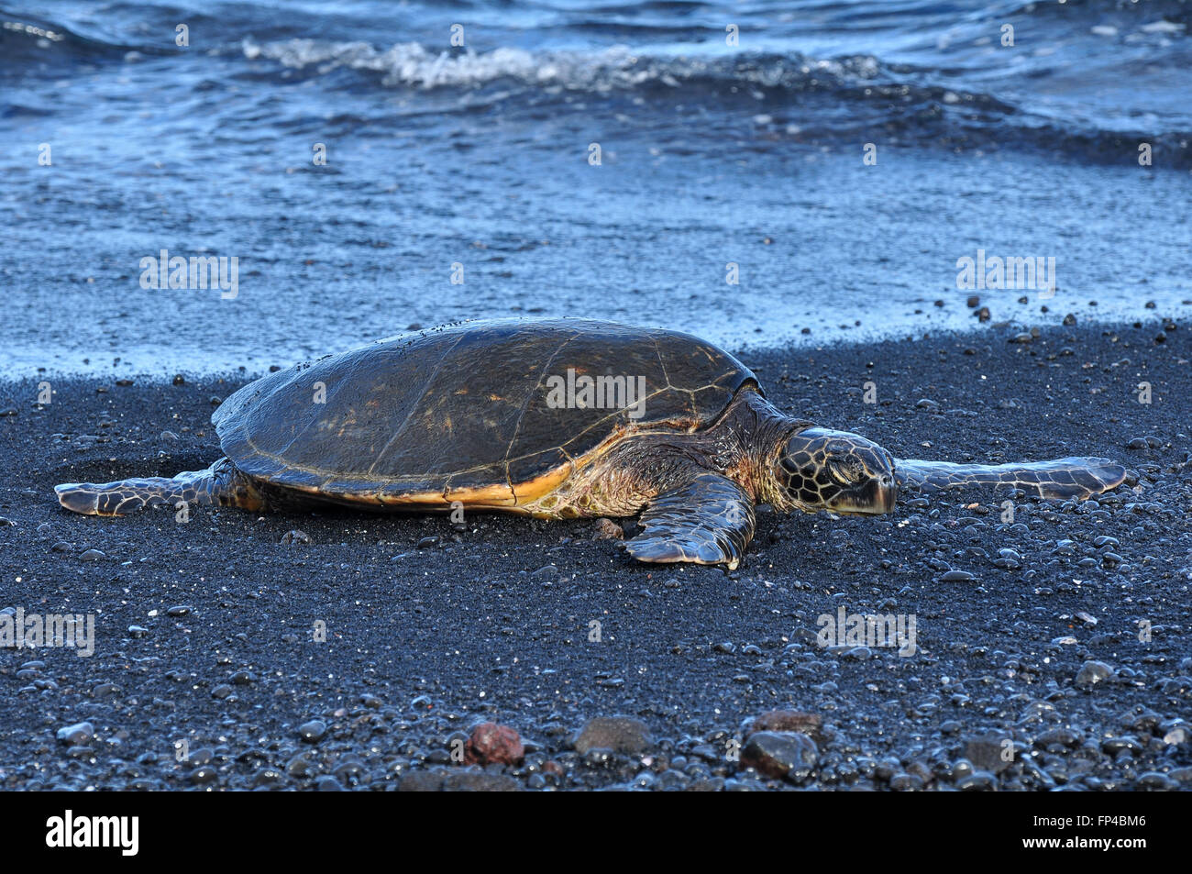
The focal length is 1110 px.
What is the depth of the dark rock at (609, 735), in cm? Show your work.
Opposite edges: (575, 740), (652, 738)
Real span ≈ 19.7 cm
Span in pixels = sqrt((652 - 575)^2 + (740 - 738)^2) = 77 px
Depth = focal length * real span / span in pixels = 1110 * 19.7 / 77 = 284.0 cm
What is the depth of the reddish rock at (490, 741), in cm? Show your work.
Opposite edges: (464, 748), (524, 748)
Real span ≈ 15.3 cm
Span in pixels = 524 - 464 = 60 px
Depth = focal length * real span / span in pixels = 1110 * 15.3 / 60 = 283.1 cm
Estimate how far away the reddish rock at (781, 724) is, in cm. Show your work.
Opposite edges: (754, 720), (822, 725)
Real span ≈ 17.8 cm
Span in pixels = sqrt((822 - 754)^2 + (725 - 720)^2) = 68 px
Depth = focal length * real span / span in pixels = 1110 * 17.8 / 68 = 290.6 cm
